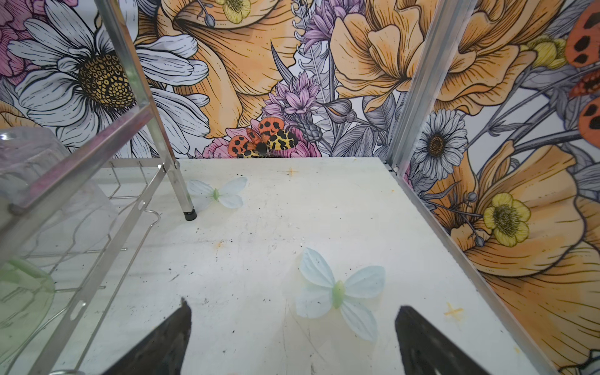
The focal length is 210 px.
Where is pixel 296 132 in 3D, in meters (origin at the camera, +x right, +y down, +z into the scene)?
(0.006, -0.133, 0.456)

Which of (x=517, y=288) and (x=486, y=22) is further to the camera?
(x=486, y=22)

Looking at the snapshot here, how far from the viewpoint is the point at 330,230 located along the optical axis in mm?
306

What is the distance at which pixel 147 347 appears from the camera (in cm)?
6.8

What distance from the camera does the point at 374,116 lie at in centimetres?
44.9

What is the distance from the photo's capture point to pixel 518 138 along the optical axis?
0.27 meters

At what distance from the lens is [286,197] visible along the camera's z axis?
35.7 cm

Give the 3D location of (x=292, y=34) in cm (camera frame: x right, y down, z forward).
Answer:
(-0.3, -25.6, 35.1)

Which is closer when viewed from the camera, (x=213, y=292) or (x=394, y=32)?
(x=213, y=292)

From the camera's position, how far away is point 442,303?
9.21 inches

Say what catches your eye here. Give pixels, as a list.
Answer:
- clear tumbler (38, 169)
- green tumbler (19, 298)

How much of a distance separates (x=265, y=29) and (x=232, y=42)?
0.194 feet

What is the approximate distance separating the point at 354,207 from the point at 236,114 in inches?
11.22

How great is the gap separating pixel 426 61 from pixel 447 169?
0.18 m

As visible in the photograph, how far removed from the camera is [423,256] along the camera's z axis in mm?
279

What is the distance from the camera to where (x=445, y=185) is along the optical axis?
0.38 metres

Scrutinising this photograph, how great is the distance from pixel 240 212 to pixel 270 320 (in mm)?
158

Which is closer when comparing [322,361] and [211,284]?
[322,361]
